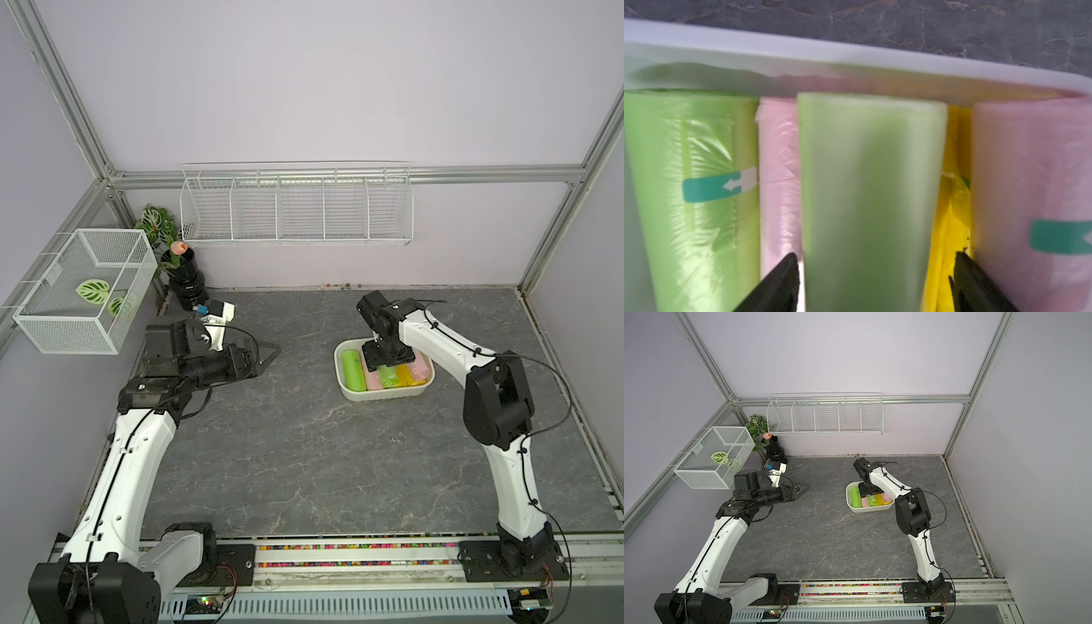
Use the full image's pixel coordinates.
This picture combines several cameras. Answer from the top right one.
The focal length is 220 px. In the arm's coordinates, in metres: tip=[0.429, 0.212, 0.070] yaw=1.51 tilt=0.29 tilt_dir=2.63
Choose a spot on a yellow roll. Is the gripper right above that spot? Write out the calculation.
Yellow roll: at (953, 216)
Going straight down, the gripper lands at: (874, 268)
Error right in the picture ~ 0.036 m
Error up in the picture ~ 0.018 m
Picture right, in the arm's axes = (cos(yaw), sin(yaw)) = (cos(1.51), sin(1.51)) = (0.061, 0.998)
Picture up, in the arm's axes = (-sin(yaw), cos(yaw)) = (-0.998, 0.061)
Move = error right * picture right + error up * picture up = 0.036 * (0.061, 0.998) + 0.018 * (-0.998, 0.061) = (-0.016, 0.037) m
Target = tip + move = (0.429, 0.212) + (-0.016, 0.037) = (0.413, 0.249) m
Distance to move = sqrt((-0.016)**2 + 0.037**2) = 0.040 m
Lined up (within 0.02 m)? 0.040 >= 0.02, so no
